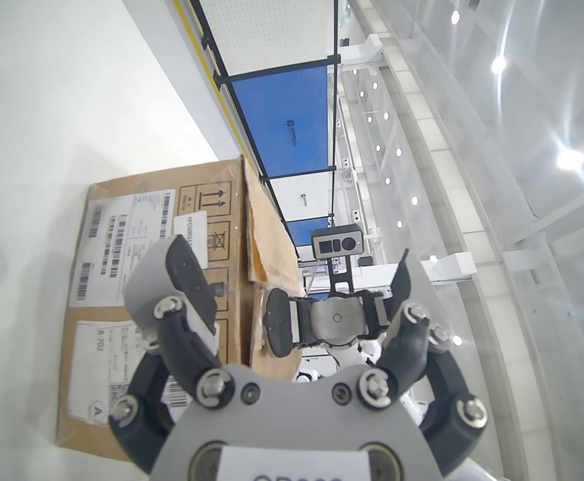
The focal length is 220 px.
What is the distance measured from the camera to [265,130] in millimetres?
2531

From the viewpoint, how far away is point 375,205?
21.845 feet

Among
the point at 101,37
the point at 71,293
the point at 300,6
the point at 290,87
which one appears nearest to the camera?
the point at 71,293

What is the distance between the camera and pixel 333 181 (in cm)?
332.1

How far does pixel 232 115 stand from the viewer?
2.309 m

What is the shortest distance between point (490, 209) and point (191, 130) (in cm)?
589.9

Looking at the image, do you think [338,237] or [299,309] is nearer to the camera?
[299,309]

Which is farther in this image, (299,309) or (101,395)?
(299,309)

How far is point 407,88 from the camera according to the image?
5.553m

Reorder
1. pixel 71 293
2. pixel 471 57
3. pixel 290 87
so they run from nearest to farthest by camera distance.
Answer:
pixel 71 293 → pixel 290 87 → pixel 471 57

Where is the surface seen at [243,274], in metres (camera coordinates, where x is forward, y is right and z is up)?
(0.165, -0.040, -0.026)

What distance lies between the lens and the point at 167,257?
0.087 meters

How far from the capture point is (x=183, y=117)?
14.97 inches

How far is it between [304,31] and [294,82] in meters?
0.413

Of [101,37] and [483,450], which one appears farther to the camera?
[483,450]

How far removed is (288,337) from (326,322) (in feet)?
0.174

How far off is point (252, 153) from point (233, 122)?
0.568 meters

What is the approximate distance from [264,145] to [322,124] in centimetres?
74.7

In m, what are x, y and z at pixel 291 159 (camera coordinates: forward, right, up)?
(2.918, -0.069, 1.097)

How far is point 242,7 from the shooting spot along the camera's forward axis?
5.050 feet

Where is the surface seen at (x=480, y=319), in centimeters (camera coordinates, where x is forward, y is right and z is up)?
(442.9, 389.3, -169.4)

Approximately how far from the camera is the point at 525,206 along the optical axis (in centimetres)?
376.5

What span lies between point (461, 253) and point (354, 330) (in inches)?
206.26
